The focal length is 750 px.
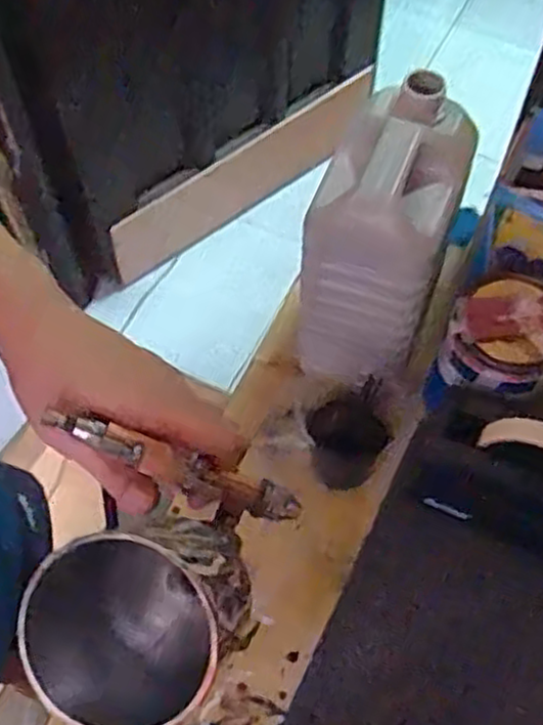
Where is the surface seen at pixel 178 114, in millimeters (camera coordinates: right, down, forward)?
(-164, -426, 1442)

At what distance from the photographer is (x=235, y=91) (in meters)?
1.42

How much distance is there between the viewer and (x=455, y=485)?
63.1cm

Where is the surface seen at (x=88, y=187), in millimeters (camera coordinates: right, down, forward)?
(-327, -300, 1430)

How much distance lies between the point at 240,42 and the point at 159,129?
0.20 meters

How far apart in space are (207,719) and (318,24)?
47.12 inches

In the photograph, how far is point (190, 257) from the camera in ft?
5.42

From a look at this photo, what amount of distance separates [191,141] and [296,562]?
3.324 ft

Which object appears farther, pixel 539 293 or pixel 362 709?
pixel 539 293

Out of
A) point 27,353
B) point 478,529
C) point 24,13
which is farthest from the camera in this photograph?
point 24,13

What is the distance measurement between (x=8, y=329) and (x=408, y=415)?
0.39 meters

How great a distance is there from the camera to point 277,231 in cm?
162.7

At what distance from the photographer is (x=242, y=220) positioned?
1.64m

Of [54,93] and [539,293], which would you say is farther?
[54,93]

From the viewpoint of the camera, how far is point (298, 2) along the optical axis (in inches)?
53.05

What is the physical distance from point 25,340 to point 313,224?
29.4 centimetres

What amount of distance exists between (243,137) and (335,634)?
108.5cm

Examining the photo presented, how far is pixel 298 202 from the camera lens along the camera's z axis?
1604 millimetres

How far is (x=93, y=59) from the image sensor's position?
4.519ft

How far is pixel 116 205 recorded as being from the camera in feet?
4.74

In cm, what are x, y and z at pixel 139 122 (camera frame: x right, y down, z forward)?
(-23.3, -41.1, 143.8)

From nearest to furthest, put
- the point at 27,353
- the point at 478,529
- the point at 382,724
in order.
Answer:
the point at 27,353 → the point at 382,724 → the point at 478,529

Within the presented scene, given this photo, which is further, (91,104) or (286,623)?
(91,104)
